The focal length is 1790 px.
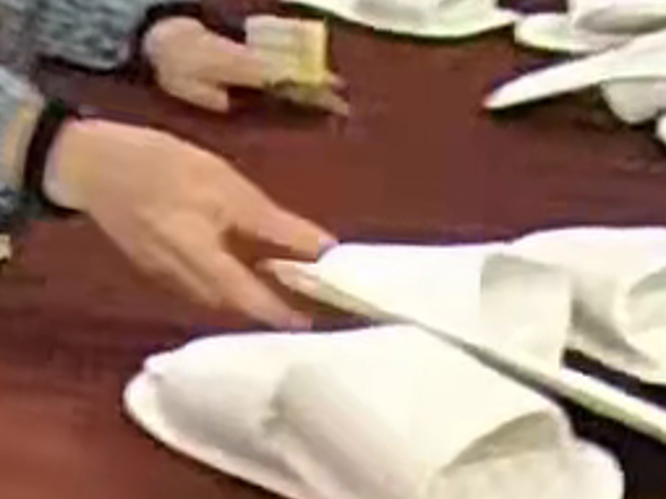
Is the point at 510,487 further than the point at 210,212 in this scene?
No

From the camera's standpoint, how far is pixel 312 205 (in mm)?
1396

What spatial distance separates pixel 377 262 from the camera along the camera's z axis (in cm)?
89.9

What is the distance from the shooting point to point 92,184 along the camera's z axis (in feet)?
3.32

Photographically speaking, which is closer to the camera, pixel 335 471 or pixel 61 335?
pixel 335 471

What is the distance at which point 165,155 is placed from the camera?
1.00 m

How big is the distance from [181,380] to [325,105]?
53.5cm

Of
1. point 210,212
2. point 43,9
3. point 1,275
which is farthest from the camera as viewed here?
point 43,9

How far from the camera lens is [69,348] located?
108.2cm

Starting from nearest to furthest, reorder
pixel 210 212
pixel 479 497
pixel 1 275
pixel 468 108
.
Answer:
pixel 479 497, pixel 210 212, pixel 1 275, pixel 468 108

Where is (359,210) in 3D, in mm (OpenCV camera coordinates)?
(20, -30, 1375)

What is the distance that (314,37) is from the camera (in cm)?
136.7

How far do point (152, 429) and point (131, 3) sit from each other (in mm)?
725

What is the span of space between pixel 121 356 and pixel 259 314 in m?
0.11

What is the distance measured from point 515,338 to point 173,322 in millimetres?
211

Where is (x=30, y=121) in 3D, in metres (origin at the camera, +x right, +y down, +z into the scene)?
(-0.171, -0.072, 1.001)

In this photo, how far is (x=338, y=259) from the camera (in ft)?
3.00

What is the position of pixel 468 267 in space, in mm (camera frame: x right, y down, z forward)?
(68, 9, 902)

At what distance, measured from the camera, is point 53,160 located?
101.3 cm

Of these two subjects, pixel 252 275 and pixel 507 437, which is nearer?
pixel 507 437

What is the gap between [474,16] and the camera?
5.186 feet

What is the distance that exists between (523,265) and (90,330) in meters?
0.29

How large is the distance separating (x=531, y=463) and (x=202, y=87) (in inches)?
29.26
